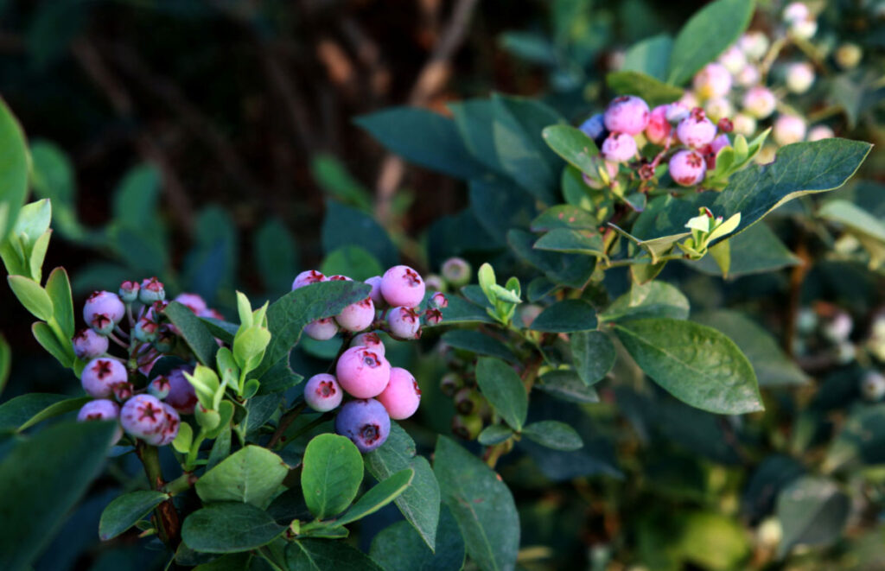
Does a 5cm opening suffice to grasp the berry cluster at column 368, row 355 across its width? yes
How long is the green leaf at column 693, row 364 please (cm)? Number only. 4
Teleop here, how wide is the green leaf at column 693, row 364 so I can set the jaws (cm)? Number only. 2
